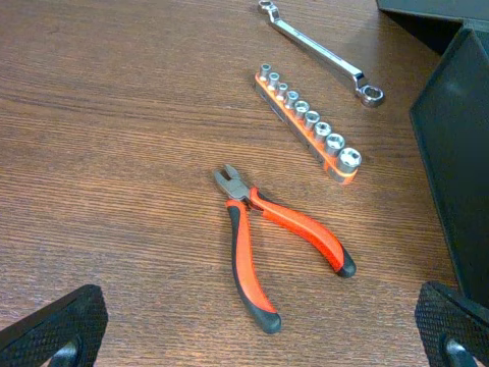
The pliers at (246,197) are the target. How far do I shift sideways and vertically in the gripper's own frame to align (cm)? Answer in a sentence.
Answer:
It's 1.1 centimeters left and 3.0 centimeters down in the gripper's frame.
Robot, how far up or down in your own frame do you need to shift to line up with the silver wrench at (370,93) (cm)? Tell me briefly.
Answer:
1.6 centimeters up in the wrist view.
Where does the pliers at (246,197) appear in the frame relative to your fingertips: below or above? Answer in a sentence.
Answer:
The pliers at (246,197) appears above the fingertips in the frame.
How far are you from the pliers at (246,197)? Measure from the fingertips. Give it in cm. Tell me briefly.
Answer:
approx 12.3 centimeters
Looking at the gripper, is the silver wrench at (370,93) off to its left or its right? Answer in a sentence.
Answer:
Pretty sure it's right.
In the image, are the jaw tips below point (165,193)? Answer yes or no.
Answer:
Yes.
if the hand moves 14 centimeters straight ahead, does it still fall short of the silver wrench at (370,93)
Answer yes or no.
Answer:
Yes.
